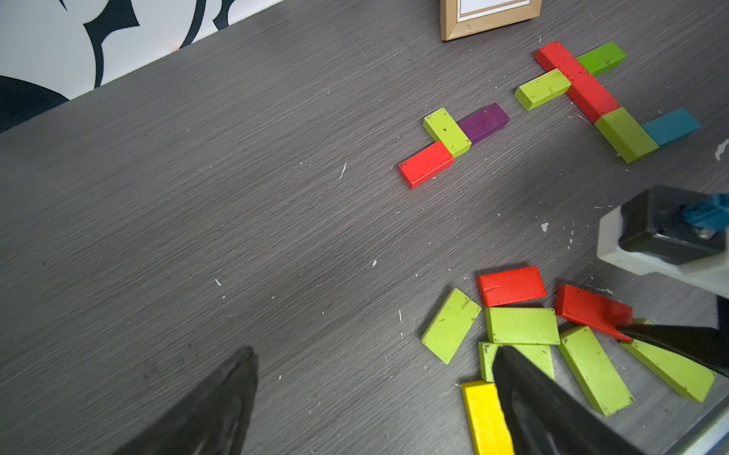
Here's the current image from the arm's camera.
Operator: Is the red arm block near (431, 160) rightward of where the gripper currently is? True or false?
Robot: True
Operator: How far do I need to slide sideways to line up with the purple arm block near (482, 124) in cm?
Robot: Right: 13.6 cm
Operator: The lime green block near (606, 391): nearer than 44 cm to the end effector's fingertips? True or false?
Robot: True
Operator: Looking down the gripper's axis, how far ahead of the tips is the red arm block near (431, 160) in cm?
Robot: 23.5 cm
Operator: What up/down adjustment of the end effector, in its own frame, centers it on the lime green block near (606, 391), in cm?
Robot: Down: 13.3 cm
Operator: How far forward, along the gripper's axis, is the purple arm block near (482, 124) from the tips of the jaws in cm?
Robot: 26.6 cm
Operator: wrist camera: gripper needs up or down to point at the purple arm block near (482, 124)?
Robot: Up
